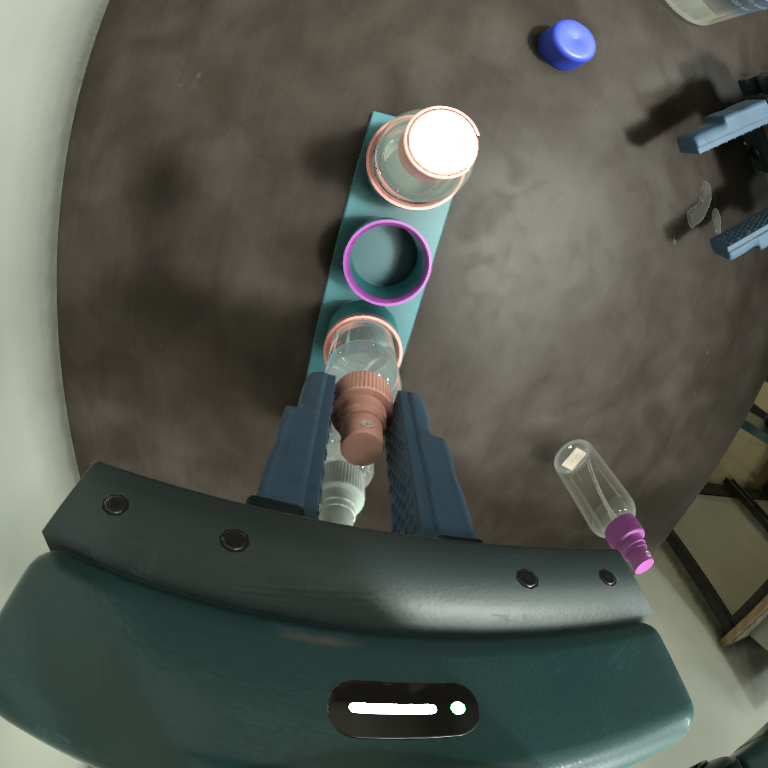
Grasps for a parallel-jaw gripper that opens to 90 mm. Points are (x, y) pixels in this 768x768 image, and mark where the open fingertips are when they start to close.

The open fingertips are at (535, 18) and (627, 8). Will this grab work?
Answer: No

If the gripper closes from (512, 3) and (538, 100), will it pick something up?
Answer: No

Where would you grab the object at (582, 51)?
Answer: [[533, 16], [588, 81]]

